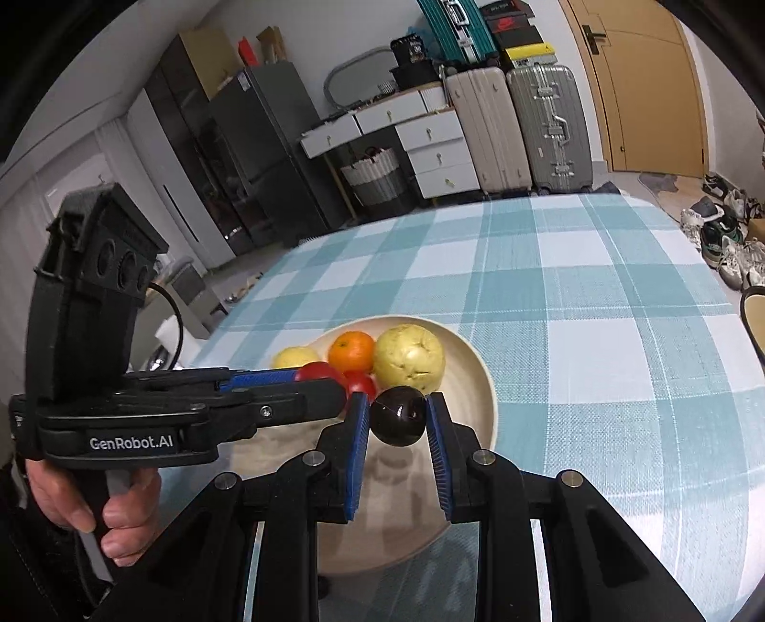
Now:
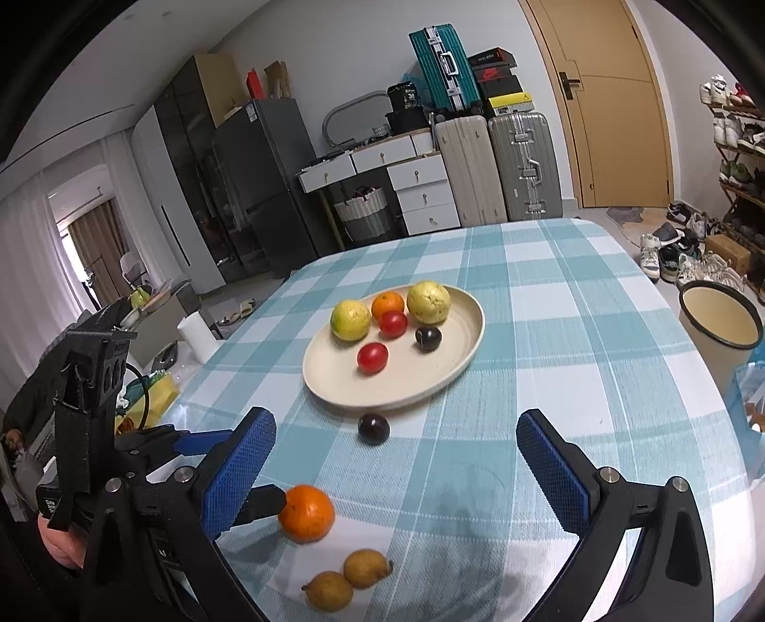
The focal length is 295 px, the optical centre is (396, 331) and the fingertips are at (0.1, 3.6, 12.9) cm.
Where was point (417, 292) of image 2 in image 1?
[385, 355]
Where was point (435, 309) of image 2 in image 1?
[414, 383]
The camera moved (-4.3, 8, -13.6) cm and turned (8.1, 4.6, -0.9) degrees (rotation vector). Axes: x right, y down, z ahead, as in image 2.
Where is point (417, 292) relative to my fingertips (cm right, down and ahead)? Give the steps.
Match in image 1: (385, 355)
Lens distortion: small
Corrected for the turn = (385, 355) rotated by (-8.1, -4.6, 0.9) degrees = (360, 398)
Parallax in y = 398 − 292 = 106 px
Pixels from centre = 398 − 331 = 67 px
Depth = (focal length × move down − pixels from centre × move ahead) ÷ parallax = (295 × 8 − 67 × (-13.6)) ÷ 106 = (2360 − (-911.2)) ÷ 106 = 3271.2 ÷ 106 = 30.9 cm
Right of the camera = (x − centre x) × depth ÷ focal length = (417 − 396) × 30.9 ÷ 295 = 2.2 cm
Down from the camera = (y − centre y) × depth ÷ focal length = (292 − 331) × 30.9 ÷ 295 = -4.1 cm
From the fingertips = (right, down, depth) − fingertips = (2.2, -4.1, 30.9) − (0.1, 3.6, 12.9) = (2.1, -7.7, 18.0) cm
Between the fingers? no
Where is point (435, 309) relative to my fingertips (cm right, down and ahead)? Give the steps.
Match in image 1: (414, 383)
Lens distortion: small
Corrected for the turn = (414, 383) rotated by (-8.1, -4.6, 0.9) degrees = (389, 427)
Parallax in y = 427 − 309 = 118 px
Pixels from centre = 427 − 331 = 96 px
Depth = (focal length × move down − pixels from centre × move ahead) ÷ parallax = (295 × 8 − 96 × (-13.6)) ÷ 118 = (2360 − (-1305.6)) ÷ 118 = 3665.6 ÷ 118 = 31.1 cm
Right of the camera = (x − centre x) × depth ÷ focal length = (435 − 396) × 31.1 ÷ 295 = 4.1 cm
Down from the camera = (y − centre y) × depth ÷ focal length = (309 − 331) × 31.1 ÷ 295 = -2.3 cm
From the fingertips = (right, down, depth) − fingertips = (4.1, -2.3, 31.1) − (0.1, 3.6, 12.9) = (4.0, -5.9, 18.2) cm
Between the fingers? no
